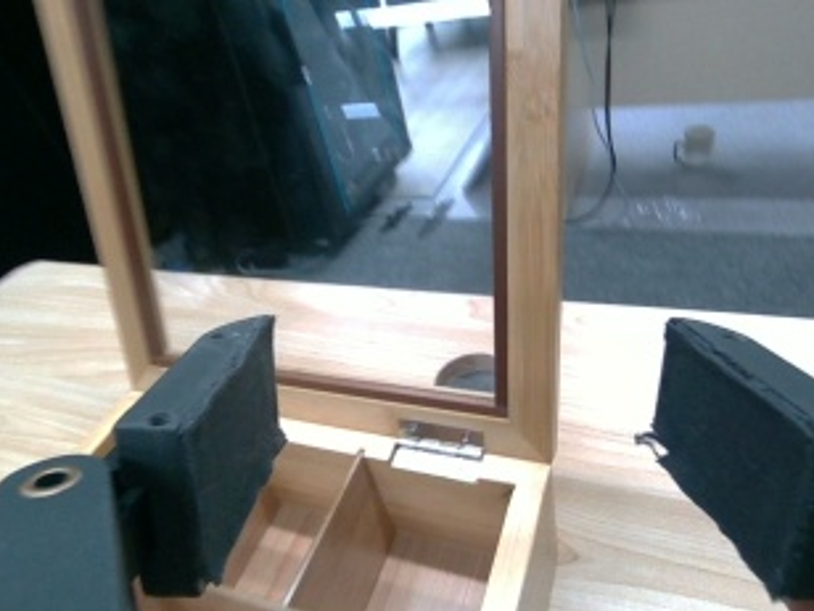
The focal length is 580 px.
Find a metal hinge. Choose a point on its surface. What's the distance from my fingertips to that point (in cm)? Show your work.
Where the fingertips would meet: pixel (467, 350), depth: about 11.2 cm
Metal hinge: pixel (440, 450), depth: about 24.3 cm
Forward = object depth - fingertip depth = 24.3 - 11.2 = 13.1 cm
Right of the fingertips: about -0.1 cm
Down from the fingertips: about 5.0 cm
Straight-line distance = sqrt(forward^2 + right^2 + down^2) = sqrt(13.1^2 + (-0.1)^2 + 5.0^2) = 14.0 cm
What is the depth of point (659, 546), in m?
0.267
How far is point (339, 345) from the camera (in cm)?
26.8
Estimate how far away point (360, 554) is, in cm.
25.8
